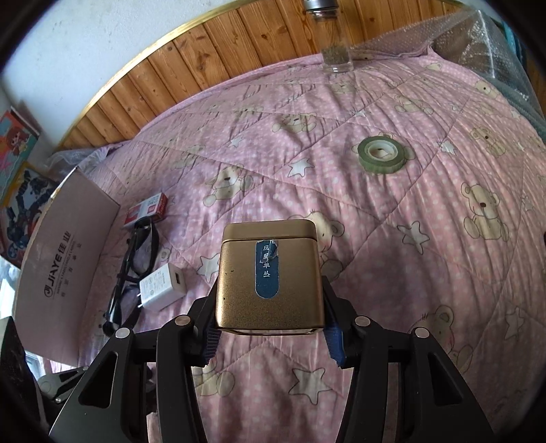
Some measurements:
How broad is the gold tea tin? In meters, please.
Answer:
0.044
How far into the scene is the gold tea tin, counting from the camera? In meters, please.
Answer:
0.086
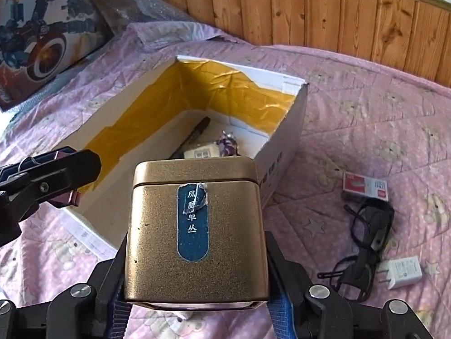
How broad is the gold tin? In meters, please.
Answer:
0.044
How far into the scene is the red-and-white small box, counting from the camera? In meters, please.
Answer:
0.328
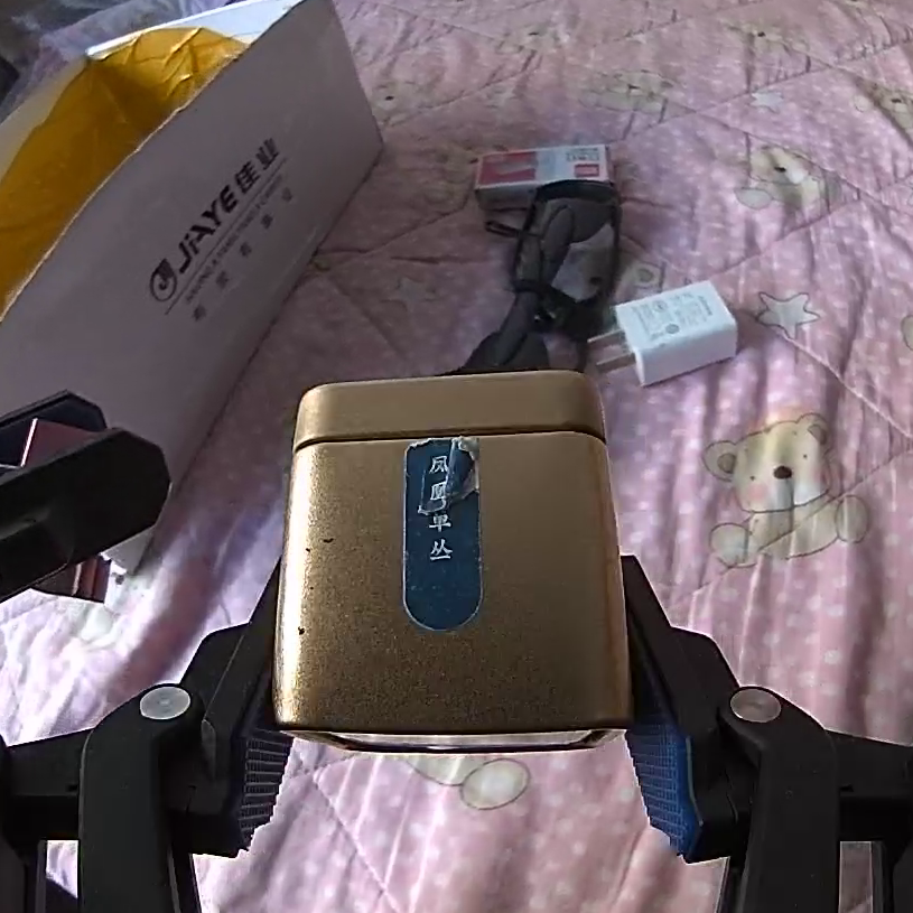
How far into the scene is the gold tin, counting from the camera? In meters, please.
Answer:
0.085
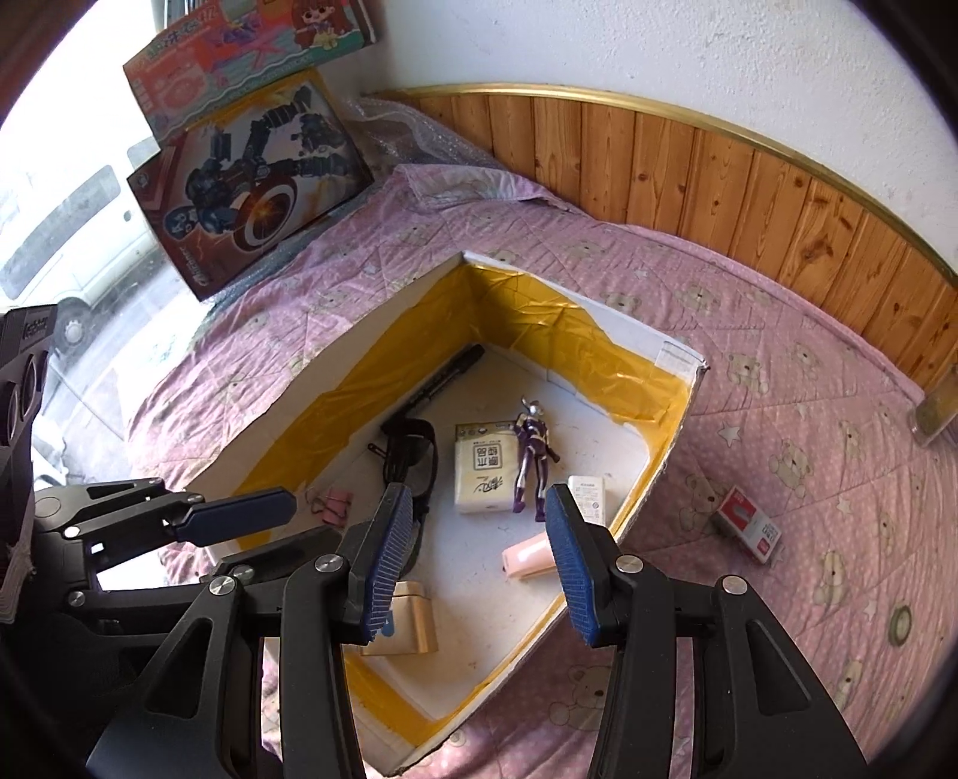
How far into the scene is the tissue pack, counting from the camera? In meters, please.
Answer:
0.285
